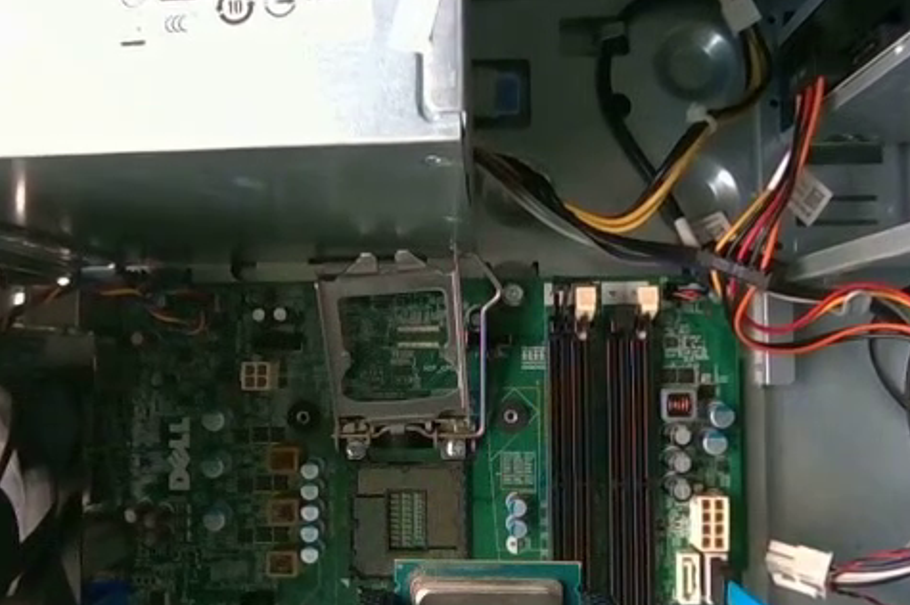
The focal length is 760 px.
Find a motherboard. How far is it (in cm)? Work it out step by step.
Pixel: (370, 424)
Edge pixels: (96, 495), (739, 470)
Apparent span = sqrt((739 - 96)^2 + (495 - 470)^2) = 643 px
True span ≈ 23.3 cm
Distance from the camera = focal length * true span / apparent span = 760 * 23.3 / 643 = 27.5 cm
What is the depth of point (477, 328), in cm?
27.0
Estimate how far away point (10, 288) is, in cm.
24.8
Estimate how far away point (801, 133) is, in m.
0.227
